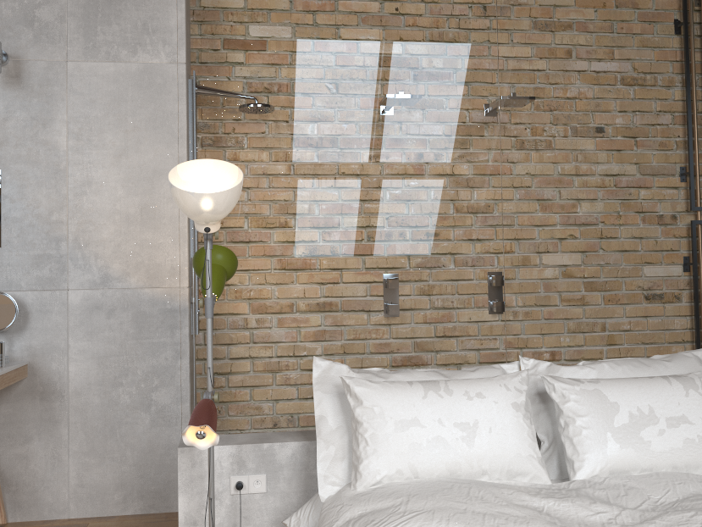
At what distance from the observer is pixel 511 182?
335 cm

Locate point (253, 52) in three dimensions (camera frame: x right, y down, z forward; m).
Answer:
(-0.42, -0.90, 3.19)

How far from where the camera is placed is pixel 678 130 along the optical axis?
348 cm

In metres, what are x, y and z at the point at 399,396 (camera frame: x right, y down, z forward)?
(0.17, 0.48, 2.71)

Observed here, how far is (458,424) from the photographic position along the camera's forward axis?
267cm

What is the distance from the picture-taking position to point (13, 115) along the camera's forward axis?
3.63 meters

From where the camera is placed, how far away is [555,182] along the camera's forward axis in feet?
11.1

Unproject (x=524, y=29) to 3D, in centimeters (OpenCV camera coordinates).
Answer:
(78, -106, 338)

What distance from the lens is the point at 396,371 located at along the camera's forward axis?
9.85ft

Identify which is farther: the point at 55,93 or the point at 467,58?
the point at 55,93

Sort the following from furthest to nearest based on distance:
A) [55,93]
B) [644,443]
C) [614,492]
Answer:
[55,93], [644,443], [614,492]

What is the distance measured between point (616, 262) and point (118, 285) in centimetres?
236

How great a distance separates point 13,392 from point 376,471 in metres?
1.99

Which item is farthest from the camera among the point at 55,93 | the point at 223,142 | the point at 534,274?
the point at 55,93

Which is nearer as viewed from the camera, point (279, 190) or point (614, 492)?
point (614, 492)

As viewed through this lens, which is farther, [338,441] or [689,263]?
[689,263]

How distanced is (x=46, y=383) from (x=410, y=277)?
1.84m

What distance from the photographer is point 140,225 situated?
3714mm

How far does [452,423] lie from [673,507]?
74cm

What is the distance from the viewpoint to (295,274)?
3.20 meters

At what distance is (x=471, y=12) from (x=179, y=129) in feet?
4.56

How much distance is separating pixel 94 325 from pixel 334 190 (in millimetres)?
1412

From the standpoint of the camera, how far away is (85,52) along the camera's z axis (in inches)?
145
